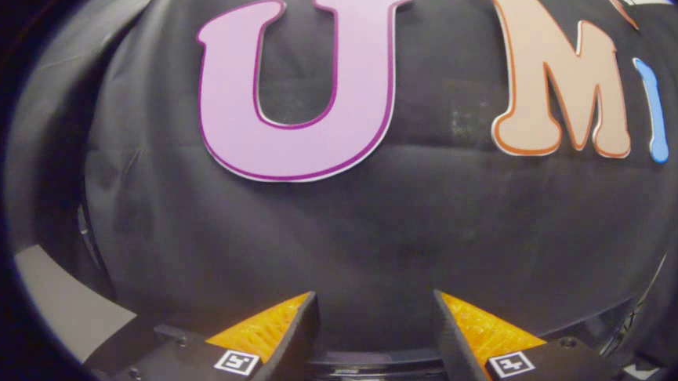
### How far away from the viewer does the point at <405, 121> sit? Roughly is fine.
Approx. 25 centimeters.

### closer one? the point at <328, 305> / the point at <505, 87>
The point at <505, 87>.

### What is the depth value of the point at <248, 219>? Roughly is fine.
Approx. 33 centimeters.

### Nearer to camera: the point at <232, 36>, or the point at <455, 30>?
The point at <455, 30>.

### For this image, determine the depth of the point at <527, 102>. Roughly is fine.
Approx. 21 centimeters.

